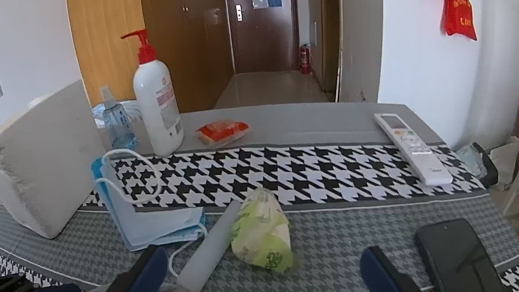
### If a robot misplaced the smartphone at (461, 261) onto the pale tube at (211, 249)'s location, which direction in the image fixes it, left or right?
right

### If the green tissue packet at (263, 233) is dragged toward the smartphone at (461, 261), which side of the green tissue packet at (263, 233) leads, right or left?
right

